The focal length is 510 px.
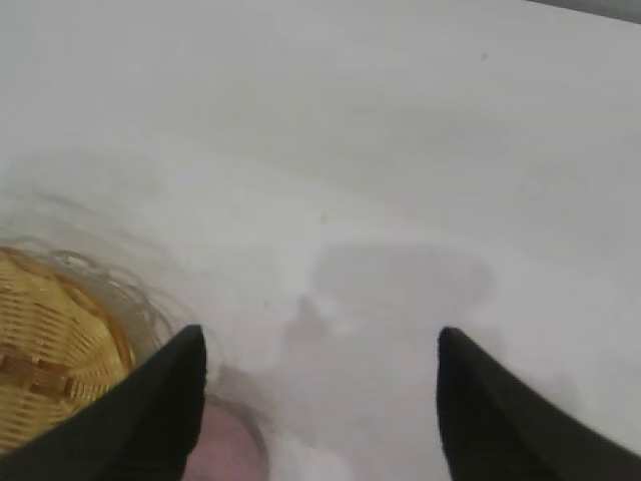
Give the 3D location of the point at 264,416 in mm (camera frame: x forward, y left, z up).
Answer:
(259, 29, -94)

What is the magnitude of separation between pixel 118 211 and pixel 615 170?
267mm

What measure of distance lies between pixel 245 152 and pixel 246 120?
0.020m

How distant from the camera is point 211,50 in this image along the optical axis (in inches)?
12.37

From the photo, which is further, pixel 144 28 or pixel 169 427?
pixel 144 28

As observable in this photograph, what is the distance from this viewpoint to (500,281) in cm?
26.0

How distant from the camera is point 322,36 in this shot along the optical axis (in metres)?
0.307

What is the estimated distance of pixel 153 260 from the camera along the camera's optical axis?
0.922 feet

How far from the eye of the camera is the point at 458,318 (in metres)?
0.258

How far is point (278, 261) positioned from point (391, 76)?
4.83 inches

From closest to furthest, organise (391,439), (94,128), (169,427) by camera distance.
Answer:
(169,427) < (391,439) < (94,128)

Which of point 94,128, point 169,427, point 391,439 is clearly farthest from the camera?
point 94,128

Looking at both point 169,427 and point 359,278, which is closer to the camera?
point 169,427

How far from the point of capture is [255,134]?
296 millimetres

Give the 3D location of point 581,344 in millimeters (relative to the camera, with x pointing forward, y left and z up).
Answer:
(249, -124, -55)

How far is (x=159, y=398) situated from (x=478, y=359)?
6.1 centimetres

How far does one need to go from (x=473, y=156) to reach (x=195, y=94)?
16.5 centimetres

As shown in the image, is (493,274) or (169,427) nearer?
(169,427)

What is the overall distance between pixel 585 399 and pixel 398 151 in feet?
0.500

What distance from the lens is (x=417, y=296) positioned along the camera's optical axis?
0.863 ft

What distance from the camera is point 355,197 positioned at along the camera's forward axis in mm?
279

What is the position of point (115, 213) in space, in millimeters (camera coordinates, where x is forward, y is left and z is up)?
(292, 117, 9)

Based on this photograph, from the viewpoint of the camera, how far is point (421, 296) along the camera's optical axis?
0.263 metres
